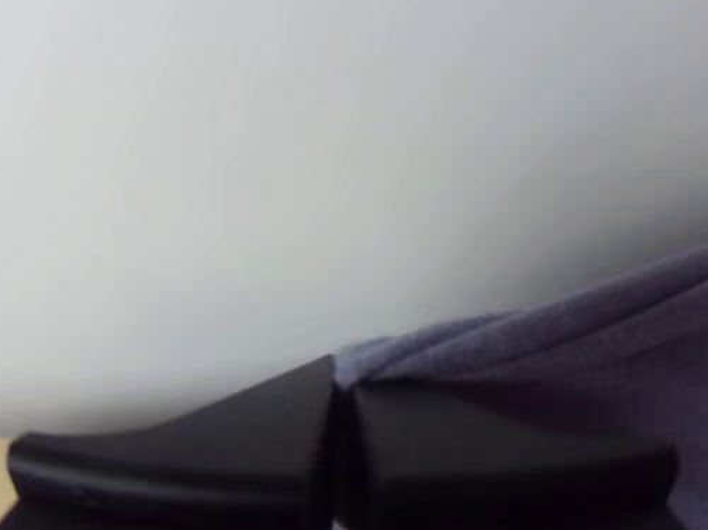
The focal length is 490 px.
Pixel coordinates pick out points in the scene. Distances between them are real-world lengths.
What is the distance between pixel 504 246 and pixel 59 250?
0.376m

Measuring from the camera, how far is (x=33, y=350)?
390 millimetres

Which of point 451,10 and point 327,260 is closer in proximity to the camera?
point 451,10

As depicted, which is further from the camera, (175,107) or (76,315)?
(76,315)

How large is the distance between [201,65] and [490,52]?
0.211m

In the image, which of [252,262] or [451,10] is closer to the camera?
[451,10]

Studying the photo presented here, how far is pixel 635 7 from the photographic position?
32.0cm

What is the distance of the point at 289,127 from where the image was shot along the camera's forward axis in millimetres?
335

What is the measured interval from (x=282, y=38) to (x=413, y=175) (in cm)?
14.0

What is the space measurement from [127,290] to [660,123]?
0.496 metres

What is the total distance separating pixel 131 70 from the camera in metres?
0.302

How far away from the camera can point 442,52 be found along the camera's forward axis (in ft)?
1.065

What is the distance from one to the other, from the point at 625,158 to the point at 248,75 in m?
0.327

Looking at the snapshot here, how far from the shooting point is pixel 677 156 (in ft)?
1.269

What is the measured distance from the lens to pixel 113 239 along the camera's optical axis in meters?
0.355

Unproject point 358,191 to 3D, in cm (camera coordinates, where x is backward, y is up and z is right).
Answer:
(-36.3, 5.5, 0.3)

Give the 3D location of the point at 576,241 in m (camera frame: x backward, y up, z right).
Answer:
(-0.408, 0.020, 0.202)

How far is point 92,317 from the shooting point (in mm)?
381

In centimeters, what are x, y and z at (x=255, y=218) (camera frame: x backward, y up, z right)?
(-36.1, 3.5, -7.4)

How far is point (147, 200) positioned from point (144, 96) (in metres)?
0.080

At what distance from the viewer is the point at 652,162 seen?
385 millimetres
